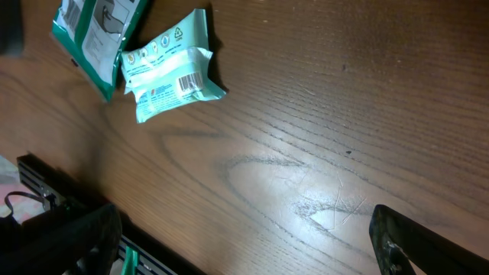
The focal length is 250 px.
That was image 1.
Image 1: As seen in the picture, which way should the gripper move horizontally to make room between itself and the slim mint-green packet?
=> right
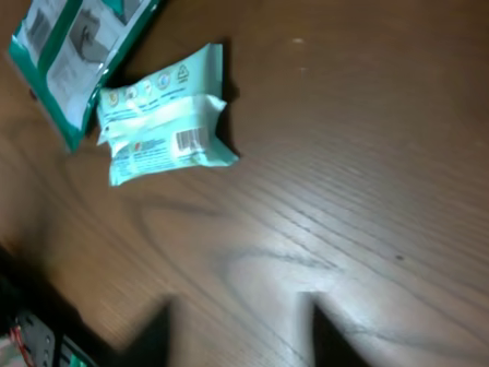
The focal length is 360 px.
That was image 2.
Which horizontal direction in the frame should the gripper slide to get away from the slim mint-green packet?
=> right
